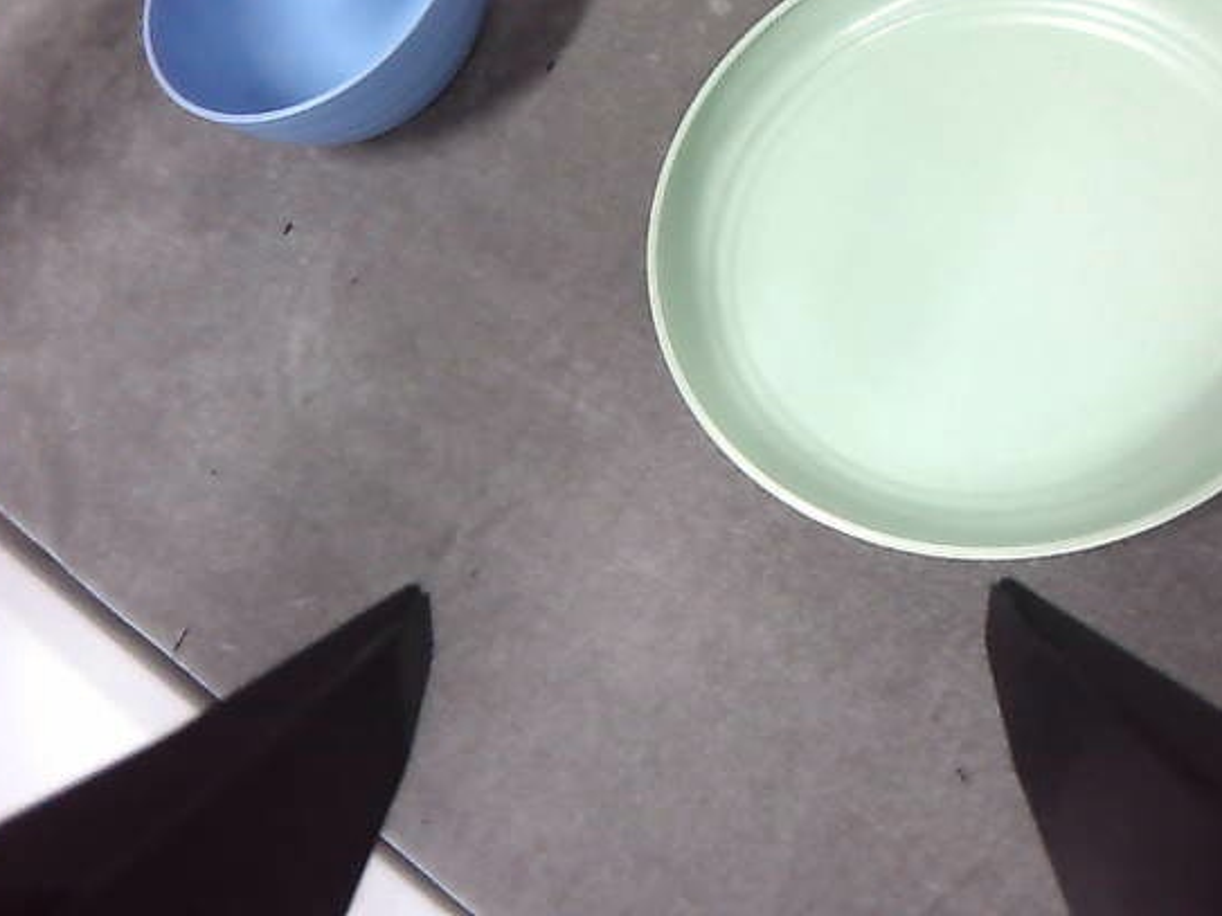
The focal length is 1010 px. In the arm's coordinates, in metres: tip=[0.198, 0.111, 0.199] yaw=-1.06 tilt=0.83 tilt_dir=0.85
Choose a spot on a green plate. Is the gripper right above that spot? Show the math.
Green plate: at (1013, 219)
Spot straight below the gripper: (929, 721)
Offset right in the picture ≈ 0.039 m
Offset up in the picture ≈ 0.147 m
Picture right, in the arm's axes = (cos(yaw), sin(yaw)) = (cos(-1.06), sin(-1.06)) = (0.489, -0.872)
Picture up, in the arm's axes = (-sin(yaw), cos(yaw)) = (0.872, 0.489)
Move = offset right × picture right + offset up × picture up = 0.039 × (0.489, -0.872) + 0.147 × (0.872, 0.489) = (0.147, 0.038) m
Target = tip + move = (0.198, 0.111) + (0.147, 0.038) = (0.345, 0.149) m
Distance to move = √(0.147² + 0.038²) = 0.152 m
Lined up (within 0.02 m)? 0.152 ≥ 0.02, so no
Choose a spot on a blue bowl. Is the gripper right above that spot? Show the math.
Blue bowl: at (322, 39)
Spot straight below the gripper: (929, 721)
Offset right in the picture ≈ -0.224 m
Offset up in the picture ≈ 0.270 m
Picture right, in the arm's axes = (cos(yaw), sin(yaw)) = (cos(-1.06), sin(-1.06)) = (0.489, -0.872)
Picture up, in the arm's axes = (-sin(yaw), cos(yaw)) = (0.872, 0.489)
Move = offset right × picture right + offset up × picture up = -0.224 × (0.489, -0.872) + 0.270 × (0.872, 0.489) = (0.126, 0.327) m
Target = tip + move = (0.198, 0.111) + (0.126, 0.327) = (0.324, 0.438) m
Distance to move = √(0.126² + 0.327²) = 0.350 m
Lined up (within 0.02 m)? 0.350 ≥ 0.02, so no
